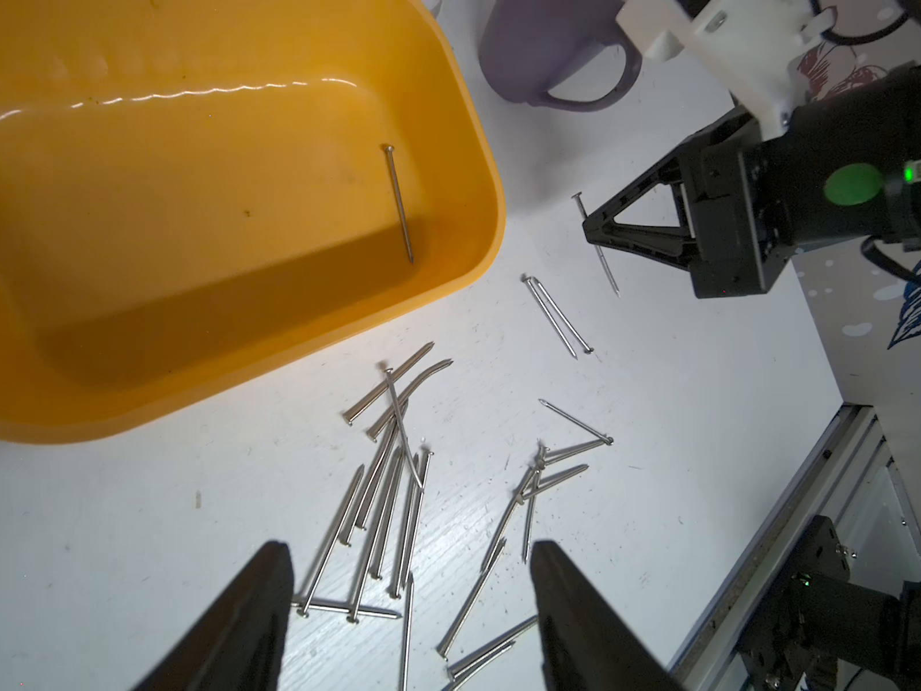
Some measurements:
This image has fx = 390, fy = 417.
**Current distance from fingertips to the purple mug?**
298 mm

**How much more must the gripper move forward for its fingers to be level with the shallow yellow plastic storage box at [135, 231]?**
132 mm

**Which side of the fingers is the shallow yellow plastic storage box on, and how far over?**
139 mm to the left

